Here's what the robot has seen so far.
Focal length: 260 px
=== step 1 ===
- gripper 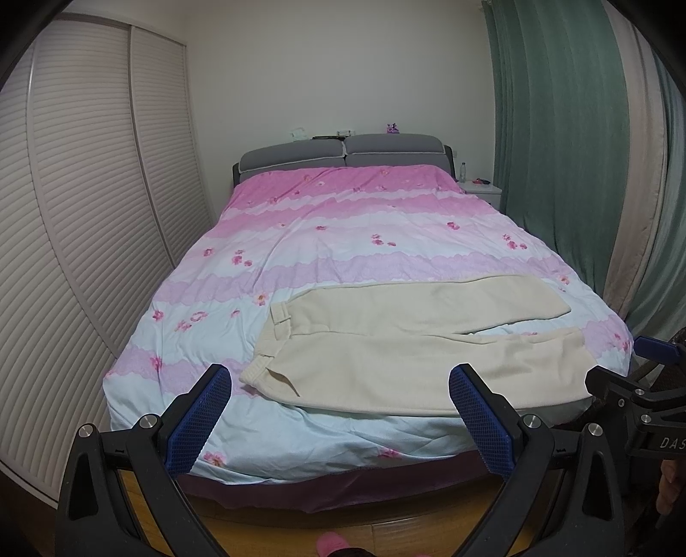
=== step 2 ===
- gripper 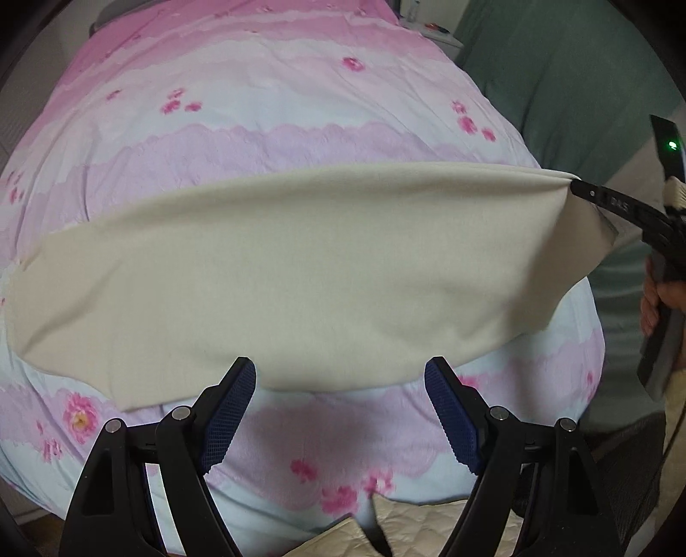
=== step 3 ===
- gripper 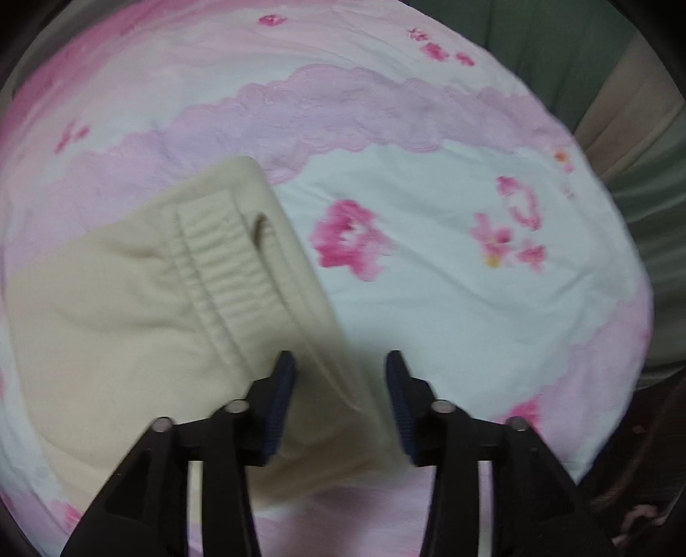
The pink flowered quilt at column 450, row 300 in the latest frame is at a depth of 0.6 ft.
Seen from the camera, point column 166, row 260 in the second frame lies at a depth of 0.9 ft.
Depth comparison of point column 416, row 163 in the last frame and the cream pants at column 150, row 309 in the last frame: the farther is point column 416, row 163 in the last frame.
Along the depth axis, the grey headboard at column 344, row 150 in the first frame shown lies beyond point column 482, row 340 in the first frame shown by 4.5 ft.
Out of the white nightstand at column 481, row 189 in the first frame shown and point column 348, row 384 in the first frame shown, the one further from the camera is the white nightstand at column 481, row 189 in the first frame shown.
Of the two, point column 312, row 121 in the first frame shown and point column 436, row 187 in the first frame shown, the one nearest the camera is point column 436, row 187 in the first frame shown.
